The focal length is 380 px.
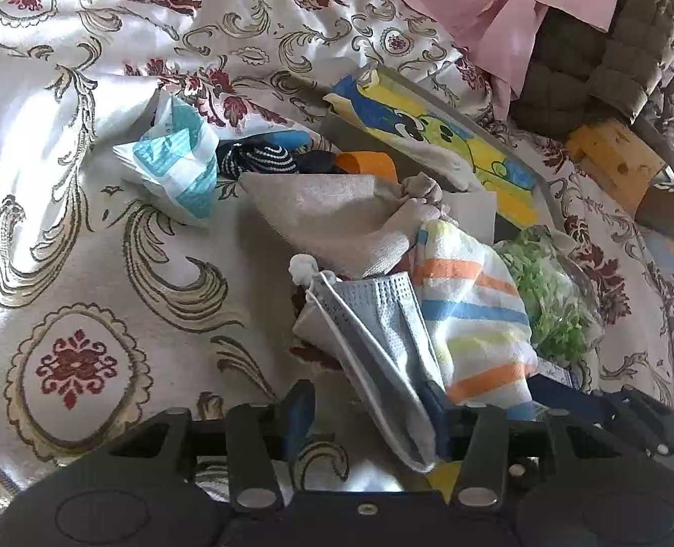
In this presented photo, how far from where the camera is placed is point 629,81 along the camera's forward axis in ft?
1.755

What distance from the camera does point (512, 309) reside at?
0.744ft

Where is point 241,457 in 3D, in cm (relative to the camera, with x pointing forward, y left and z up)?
(7.2, 2.1, -3.9)

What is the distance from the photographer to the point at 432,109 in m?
0.556

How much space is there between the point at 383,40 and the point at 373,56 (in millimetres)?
51

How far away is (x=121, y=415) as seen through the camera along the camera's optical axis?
0.106 m

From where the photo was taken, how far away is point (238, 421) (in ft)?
0.289

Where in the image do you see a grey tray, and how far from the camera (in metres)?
(541,186), 0.570 metres

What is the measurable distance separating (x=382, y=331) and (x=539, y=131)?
2.728 feet

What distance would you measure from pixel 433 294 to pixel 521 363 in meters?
0.075

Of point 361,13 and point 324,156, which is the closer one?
point 324,156

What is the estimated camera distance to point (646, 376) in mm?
292

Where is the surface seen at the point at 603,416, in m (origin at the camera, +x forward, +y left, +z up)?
(0.165, -0.152, -0.080)

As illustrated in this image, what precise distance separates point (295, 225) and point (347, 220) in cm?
2.8

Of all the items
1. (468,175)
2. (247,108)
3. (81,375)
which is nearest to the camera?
(81,375)

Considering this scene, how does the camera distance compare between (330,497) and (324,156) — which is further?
(324,156)

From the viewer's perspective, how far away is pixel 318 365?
194mm

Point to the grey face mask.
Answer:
(383, 345)

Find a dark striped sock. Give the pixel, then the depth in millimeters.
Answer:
[258,155], 265 millimeters

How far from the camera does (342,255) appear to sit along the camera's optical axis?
0.174 m

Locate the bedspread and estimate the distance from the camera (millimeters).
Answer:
(86, 253), 161 millimeters

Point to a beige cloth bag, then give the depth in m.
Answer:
[333,214], 0.201 m
